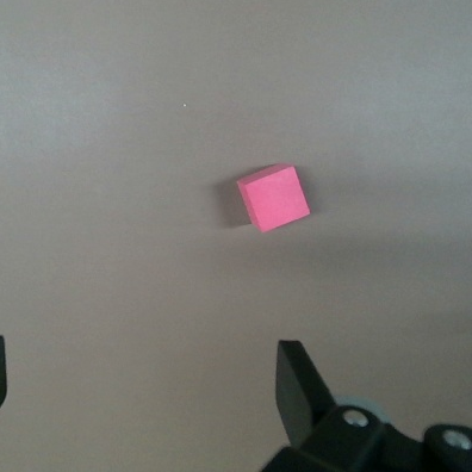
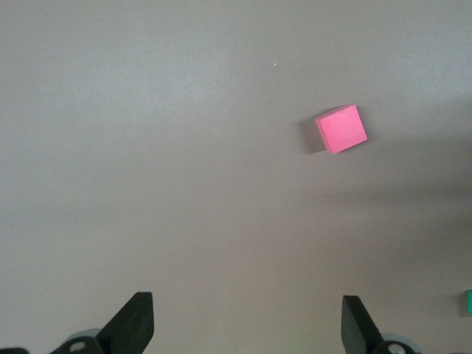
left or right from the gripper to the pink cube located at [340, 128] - Right.
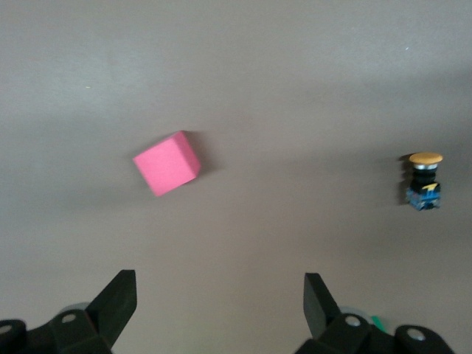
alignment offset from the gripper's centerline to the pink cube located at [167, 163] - Left by 3 inches; up by 3 inches.
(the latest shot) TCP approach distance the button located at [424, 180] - 9 inches.
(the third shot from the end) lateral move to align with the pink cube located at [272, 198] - Right by 5 inches.
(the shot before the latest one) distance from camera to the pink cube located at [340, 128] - 20 inches.
